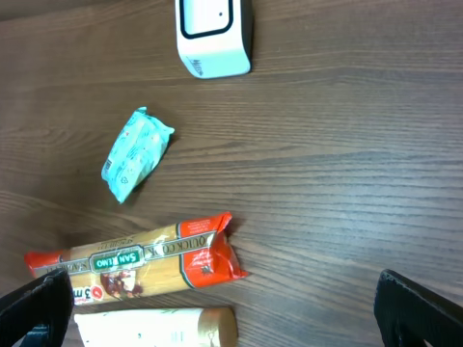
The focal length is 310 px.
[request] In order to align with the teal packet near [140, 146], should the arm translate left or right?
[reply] Confirmed: left.
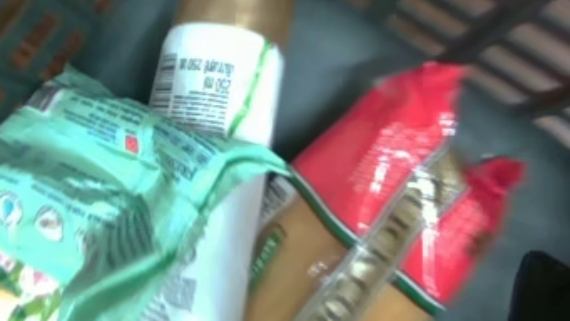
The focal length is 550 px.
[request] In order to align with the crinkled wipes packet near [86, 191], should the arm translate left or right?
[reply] Confirmed: left.
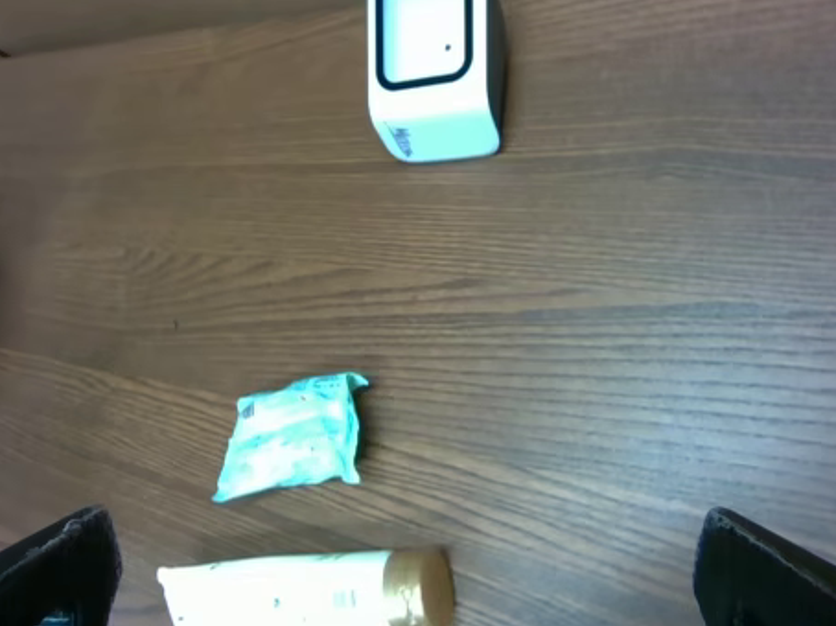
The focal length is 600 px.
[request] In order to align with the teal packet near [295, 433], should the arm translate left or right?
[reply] Confirmed: left.
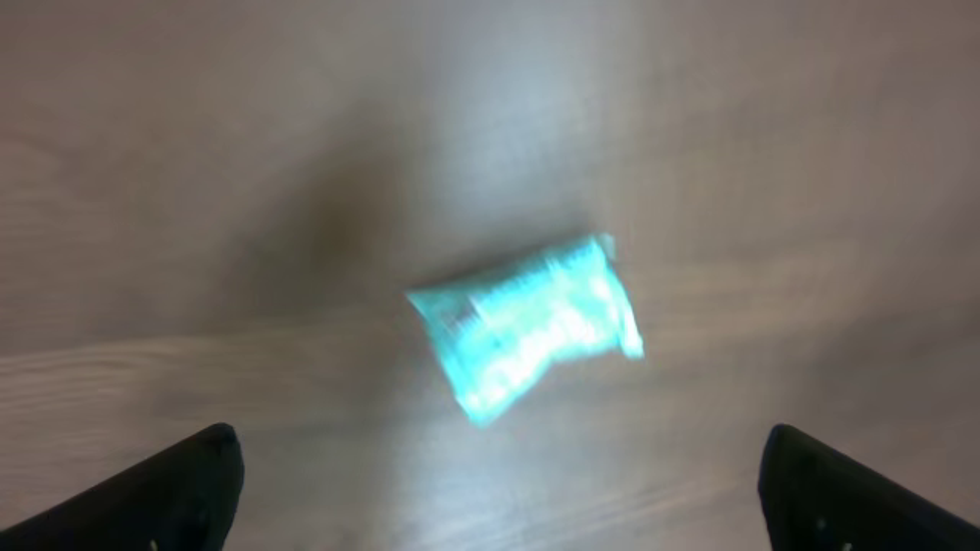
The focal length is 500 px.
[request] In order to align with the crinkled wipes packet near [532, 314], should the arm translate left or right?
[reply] Confirmed: right.
